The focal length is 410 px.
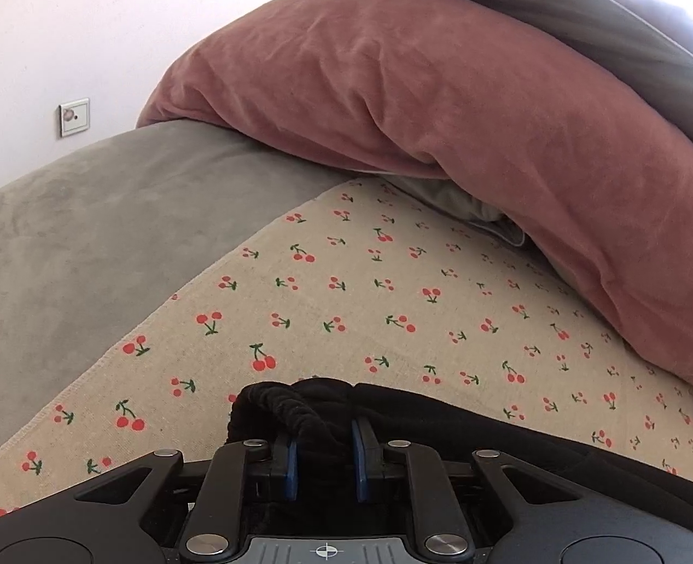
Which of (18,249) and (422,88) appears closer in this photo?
(18,249)

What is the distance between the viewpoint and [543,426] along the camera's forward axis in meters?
0.22

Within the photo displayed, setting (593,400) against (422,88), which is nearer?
(593,400)

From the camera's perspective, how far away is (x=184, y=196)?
0.29 m

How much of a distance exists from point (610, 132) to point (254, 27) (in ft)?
1.15

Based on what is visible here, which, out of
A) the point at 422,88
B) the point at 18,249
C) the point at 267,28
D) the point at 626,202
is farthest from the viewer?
the point at 267,28

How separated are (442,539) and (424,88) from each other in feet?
1.00

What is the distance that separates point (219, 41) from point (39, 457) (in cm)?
41.7

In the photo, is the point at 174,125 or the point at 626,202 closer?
the point at 626,202

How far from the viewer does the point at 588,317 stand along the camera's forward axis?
0.31m

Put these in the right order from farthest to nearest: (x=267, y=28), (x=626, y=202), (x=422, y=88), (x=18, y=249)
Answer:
(x=267, y=28), (x=422, y=88), (x=626, y=202), (x=18, y=249)

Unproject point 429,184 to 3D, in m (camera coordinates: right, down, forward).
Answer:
(0.077, -0.091, 0.366)

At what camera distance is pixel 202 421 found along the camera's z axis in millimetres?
177

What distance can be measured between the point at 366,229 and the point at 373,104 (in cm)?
10.3

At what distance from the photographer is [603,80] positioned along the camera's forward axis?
26.8 cm

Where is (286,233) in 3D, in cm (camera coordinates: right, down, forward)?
(-4.2, -3.5, 28.8)

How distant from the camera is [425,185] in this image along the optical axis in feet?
1.21

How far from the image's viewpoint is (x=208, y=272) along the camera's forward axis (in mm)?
245

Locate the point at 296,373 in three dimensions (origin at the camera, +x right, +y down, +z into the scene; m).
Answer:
(-0.026, 0.048, 0.210)

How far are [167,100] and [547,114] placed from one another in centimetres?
38.4

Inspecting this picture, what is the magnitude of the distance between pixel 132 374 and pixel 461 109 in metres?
0.28

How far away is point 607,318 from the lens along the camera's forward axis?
299 millimetres

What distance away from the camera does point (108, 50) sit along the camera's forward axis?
770mm
